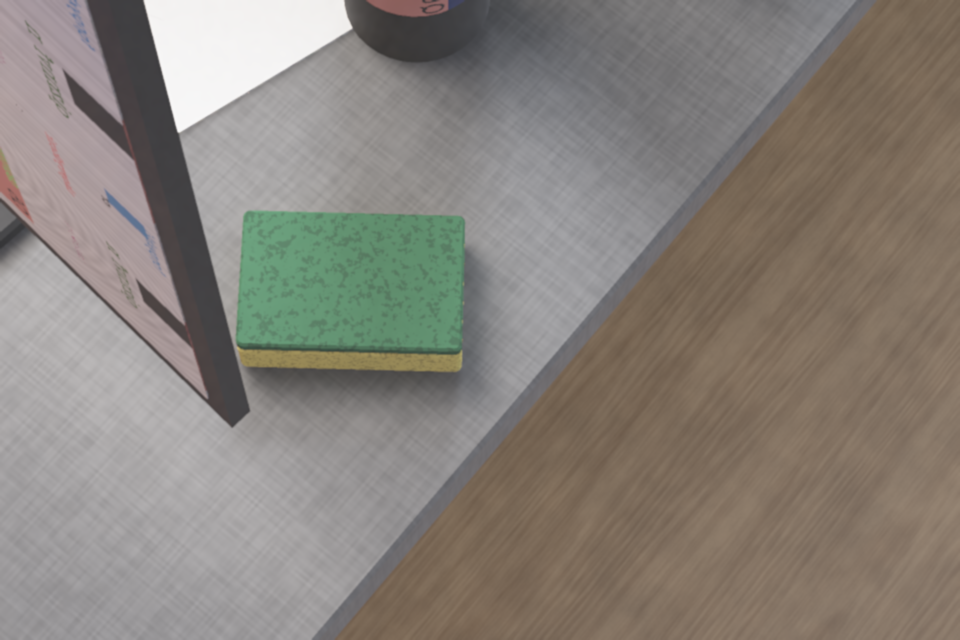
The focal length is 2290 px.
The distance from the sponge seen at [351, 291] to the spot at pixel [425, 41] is 0.112 m.
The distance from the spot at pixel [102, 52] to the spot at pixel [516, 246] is 0.424 m.
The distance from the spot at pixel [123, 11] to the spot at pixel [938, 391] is 1.155 m.
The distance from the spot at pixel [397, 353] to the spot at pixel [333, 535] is 0.072 m.
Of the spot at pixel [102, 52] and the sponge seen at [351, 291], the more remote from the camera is the sponge seen at [351, 291].
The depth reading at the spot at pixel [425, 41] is 0.912 m.
